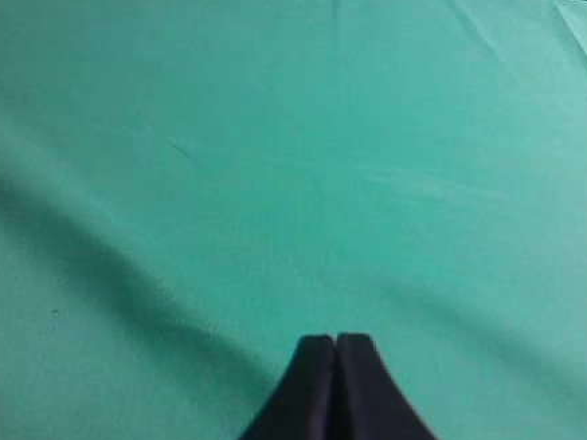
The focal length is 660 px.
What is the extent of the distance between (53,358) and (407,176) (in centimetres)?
20.2

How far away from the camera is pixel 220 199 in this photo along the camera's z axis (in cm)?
33.9

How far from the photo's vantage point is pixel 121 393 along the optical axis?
25.8 centimetres

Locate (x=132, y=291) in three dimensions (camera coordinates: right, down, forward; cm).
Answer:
(-7.0, 3.1, 29.1)

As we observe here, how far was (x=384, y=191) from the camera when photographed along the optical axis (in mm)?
354

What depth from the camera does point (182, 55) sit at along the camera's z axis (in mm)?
428

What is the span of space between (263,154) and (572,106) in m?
0.217

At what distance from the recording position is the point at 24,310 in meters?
0.281

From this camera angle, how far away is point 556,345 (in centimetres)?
29.6

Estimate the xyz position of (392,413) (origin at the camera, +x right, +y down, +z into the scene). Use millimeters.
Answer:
(13, 26, 89)

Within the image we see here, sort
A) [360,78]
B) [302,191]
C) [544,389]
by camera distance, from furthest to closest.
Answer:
[360,78]
[302,191]
[544,389]

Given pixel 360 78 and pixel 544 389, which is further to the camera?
pixel 360 78

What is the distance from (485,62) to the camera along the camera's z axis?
45.5cm

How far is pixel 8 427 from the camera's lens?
0.248 m

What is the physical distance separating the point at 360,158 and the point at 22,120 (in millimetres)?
187

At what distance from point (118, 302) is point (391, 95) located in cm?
22.0

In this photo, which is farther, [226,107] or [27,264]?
[226,107]

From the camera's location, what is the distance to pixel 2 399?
10.05 inches

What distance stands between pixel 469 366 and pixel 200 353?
11.4 centimetres

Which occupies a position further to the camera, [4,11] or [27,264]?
[4,11]

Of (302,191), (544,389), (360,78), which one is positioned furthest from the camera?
(360,78)

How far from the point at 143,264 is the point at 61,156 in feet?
0.300

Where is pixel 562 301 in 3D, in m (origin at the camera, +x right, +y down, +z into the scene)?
(0.130, 0.039, 0.315)
